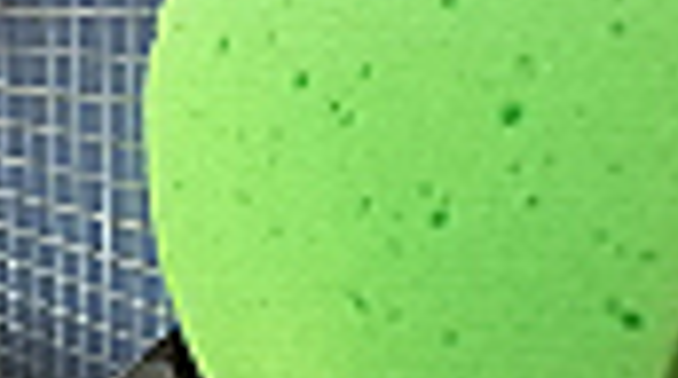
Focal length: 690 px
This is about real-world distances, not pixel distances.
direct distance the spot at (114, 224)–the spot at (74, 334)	8.1 in
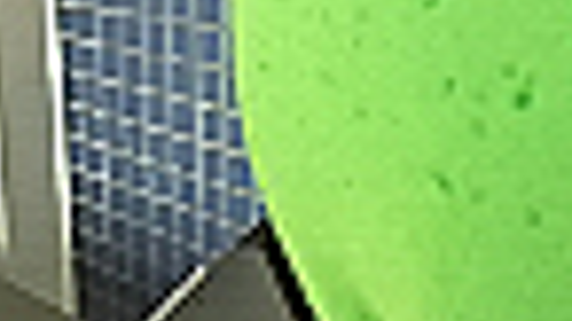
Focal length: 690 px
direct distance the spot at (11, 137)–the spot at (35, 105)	2.4 in
